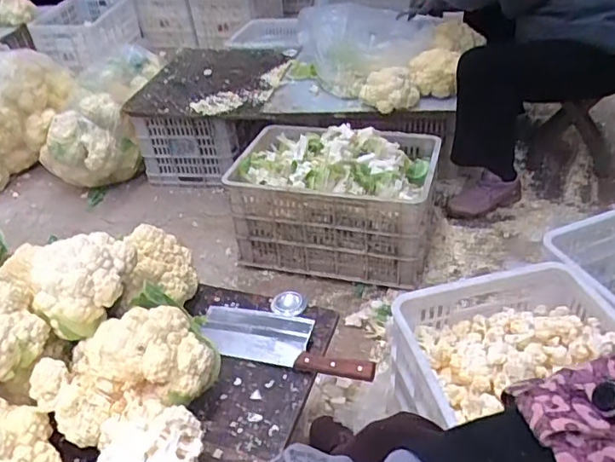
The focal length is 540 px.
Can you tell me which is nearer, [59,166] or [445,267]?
[445,267]

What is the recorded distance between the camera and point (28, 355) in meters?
0.76

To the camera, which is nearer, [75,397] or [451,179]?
[75,397]

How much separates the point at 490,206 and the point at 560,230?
25.94 inches

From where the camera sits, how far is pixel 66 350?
2.772 ft

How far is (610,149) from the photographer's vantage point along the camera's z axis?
1.89m

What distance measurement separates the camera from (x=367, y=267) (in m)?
1.45

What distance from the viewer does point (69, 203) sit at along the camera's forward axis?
1.98 m

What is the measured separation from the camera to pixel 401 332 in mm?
923

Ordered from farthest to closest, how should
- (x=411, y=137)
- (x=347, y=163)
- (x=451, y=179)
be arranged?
(x=451, y=179) → (x=411, y=137) → (x=347, y=163)

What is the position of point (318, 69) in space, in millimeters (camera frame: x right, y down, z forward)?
(42, -594, 1992)

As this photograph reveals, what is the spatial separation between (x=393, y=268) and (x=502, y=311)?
1.390ft

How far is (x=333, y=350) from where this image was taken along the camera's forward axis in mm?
1299

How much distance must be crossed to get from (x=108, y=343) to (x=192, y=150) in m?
1.32

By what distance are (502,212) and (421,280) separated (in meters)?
0.46

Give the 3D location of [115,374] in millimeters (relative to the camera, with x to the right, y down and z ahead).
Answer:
(-261, 195, 735)

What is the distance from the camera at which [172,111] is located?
6.229 ft

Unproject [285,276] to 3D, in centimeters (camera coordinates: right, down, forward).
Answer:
(-6.2, 13.0, 153.8)

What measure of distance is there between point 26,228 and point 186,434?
151.6cm

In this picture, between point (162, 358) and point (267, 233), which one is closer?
point (162, 358)

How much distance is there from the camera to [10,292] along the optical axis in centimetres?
76.6

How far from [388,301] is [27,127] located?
1618mm

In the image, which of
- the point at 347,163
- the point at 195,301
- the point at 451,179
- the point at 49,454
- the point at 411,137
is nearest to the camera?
the point at 49,454
